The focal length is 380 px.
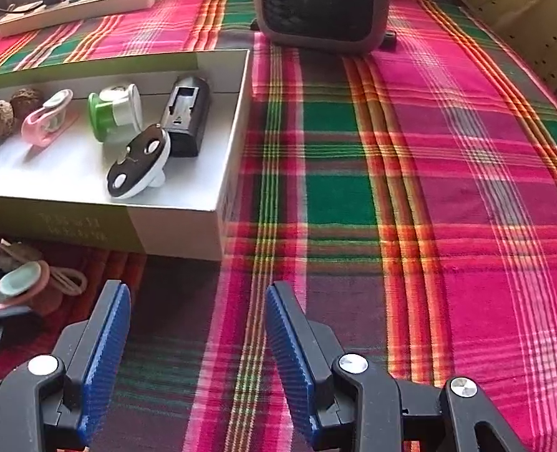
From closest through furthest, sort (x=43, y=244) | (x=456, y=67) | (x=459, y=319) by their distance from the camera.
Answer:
1. (x=459, y=319)
2. (x=43, y=244)
3. (x=456, y=67)

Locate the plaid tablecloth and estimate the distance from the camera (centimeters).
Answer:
(446, 213), 19.6 centimeters

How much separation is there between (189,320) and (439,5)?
50.1 centimetres

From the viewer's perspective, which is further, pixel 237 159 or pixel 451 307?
pixel 237 159

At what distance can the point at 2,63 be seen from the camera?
13.42 inches

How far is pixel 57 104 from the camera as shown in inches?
8.84

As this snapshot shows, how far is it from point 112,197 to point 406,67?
25.7cm

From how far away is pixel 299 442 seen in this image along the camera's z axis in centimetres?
12.6

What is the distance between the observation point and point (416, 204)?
7.83 inches

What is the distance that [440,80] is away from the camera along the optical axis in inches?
11.18

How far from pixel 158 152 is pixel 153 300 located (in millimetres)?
73

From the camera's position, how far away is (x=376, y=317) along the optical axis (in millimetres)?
160

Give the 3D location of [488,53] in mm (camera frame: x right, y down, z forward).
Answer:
(230, -168, 330)

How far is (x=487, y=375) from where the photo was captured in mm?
140

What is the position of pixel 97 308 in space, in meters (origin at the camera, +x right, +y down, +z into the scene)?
(-0.048, 0.023, 0.093)

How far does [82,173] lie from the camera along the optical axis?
0.691 feet

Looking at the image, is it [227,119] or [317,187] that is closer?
[317,187]

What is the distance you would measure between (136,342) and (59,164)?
5.46 inches
